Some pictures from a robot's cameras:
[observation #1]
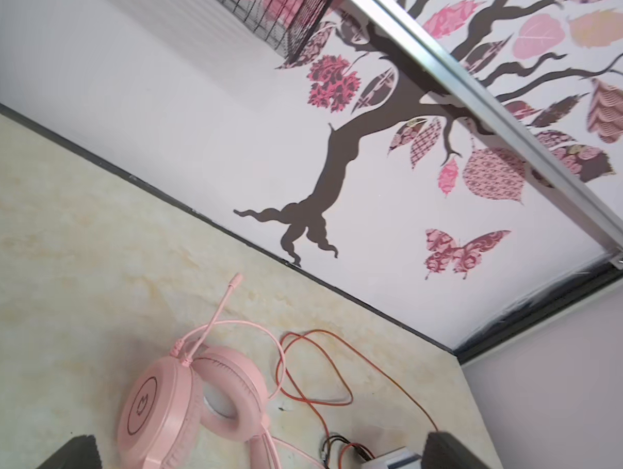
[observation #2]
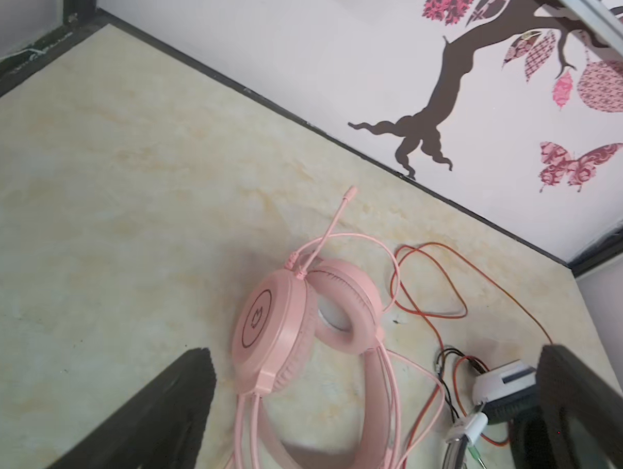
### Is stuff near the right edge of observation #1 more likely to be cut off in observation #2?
Yes.

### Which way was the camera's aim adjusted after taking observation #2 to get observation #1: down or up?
Up.

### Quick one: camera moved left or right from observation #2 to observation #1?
Right.

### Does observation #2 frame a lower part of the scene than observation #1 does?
Yes.

